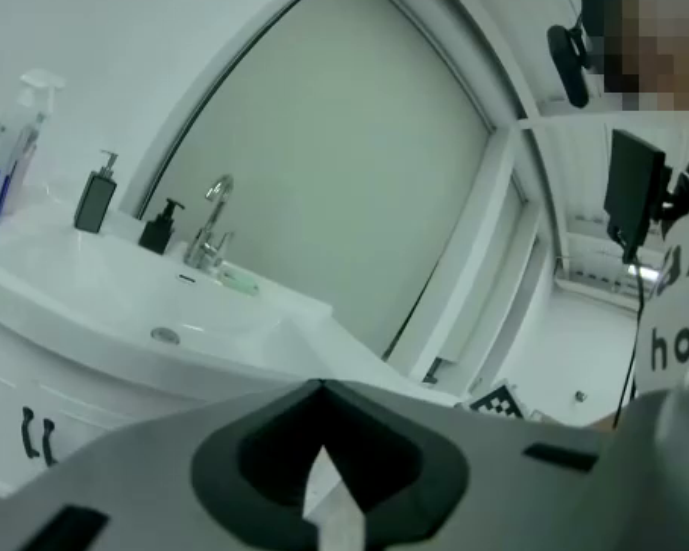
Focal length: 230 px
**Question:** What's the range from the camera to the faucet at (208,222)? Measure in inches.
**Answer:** 20.9 in.

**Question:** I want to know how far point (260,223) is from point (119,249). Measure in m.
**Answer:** 0.526 m.

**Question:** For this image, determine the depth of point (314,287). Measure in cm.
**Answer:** 107.6 cm.

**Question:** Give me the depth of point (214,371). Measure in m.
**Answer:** 0.213 m.

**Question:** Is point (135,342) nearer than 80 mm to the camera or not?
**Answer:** No.

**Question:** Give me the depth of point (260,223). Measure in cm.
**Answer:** 85.4 cm.

